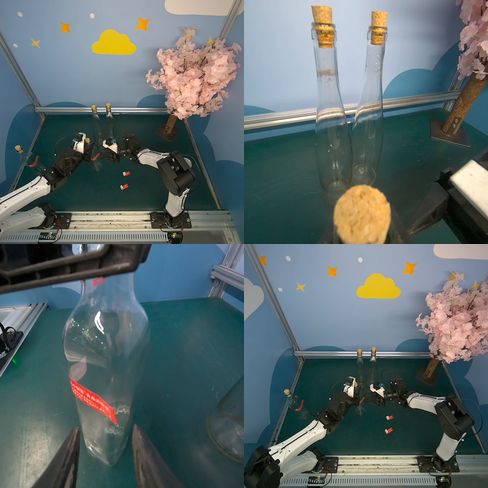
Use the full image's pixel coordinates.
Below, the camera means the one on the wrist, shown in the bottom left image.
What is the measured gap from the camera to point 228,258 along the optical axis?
0.517 metres

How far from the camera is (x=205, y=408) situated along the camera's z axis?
277 mm

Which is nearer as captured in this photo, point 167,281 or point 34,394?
point 34,394

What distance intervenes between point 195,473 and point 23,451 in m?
0.256

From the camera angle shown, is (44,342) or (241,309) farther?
(241,309)

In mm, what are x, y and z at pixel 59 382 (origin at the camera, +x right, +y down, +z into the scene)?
(-144, 35, 296)

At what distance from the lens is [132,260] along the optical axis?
5.2cm

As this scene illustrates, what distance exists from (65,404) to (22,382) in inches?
4.97

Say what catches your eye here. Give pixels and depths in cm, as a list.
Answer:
- label (92,400): 10.3 cm

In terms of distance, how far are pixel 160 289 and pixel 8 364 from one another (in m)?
0.580

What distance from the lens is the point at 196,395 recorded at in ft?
0.964

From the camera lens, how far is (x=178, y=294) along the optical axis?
0.578 metres

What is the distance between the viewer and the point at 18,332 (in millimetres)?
401

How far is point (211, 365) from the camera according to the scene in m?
0.349

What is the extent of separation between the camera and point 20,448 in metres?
0.209

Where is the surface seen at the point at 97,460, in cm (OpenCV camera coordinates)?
(-3.9, 13.1, 20.9)

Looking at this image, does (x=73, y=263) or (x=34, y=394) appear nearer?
(x=73, y=263)

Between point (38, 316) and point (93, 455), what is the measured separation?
1.652 ft
